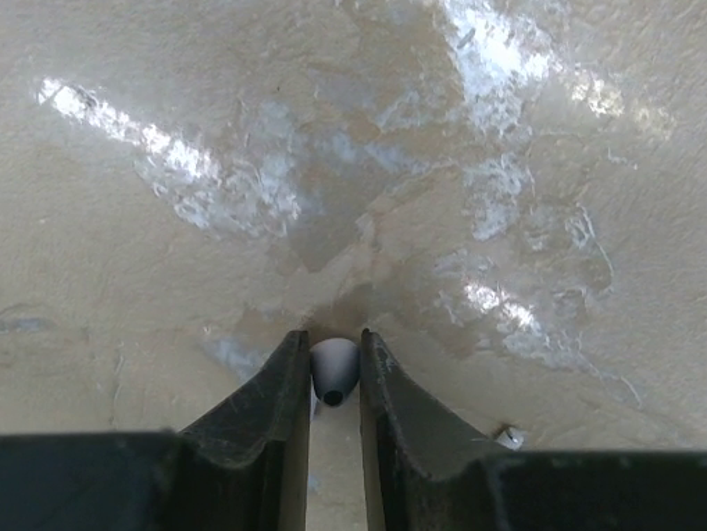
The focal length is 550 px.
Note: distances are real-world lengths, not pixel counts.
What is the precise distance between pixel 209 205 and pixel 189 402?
6.2cm

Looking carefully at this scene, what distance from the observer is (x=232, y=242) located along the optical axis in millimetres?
145

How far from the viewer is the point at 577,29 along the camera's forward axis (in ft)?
0.403

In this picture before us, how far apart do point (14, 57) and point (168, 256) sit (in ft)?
0.199

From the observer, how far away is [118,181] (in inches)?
5.55

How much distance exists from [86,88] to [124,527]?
130 mm

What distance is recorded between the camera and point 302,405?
101mm

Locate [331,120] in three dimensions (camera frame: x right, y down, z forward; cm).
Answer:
(-0.5, -3.5, 13.3)

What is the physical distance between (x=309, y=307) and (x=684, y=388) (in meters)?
0.106

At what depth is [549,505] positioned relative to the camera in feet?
0.103

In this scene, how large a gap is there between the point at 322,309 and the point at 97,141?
0.073 metres

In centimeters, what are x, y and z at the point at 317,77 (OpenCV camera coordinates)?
(-0.9, -4.4, 12.9)

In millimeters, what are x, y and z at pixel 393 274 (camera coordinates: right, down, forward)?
(11, 2, 145)

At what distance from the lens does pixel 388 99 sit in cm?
13.0

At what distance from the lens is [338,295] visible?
148mm

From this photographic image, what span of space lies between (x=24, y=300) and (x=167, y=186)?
0.058m

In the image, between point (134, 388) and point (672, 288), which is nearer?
point (672, 288)

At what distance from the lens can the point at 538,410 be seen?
0.157 metres

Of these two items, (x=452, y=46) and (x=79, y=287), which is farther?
(x=79, y=287)

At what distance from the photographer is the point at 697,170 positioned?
131 millimetres

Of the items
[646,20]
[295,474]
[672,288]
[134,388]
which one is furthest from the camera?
[134,388]

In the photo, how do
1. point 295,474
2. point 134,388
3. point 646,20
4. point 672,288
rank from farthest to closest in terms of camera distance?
point 134,388 > point 672,288 > point 646,20 > point 295,474
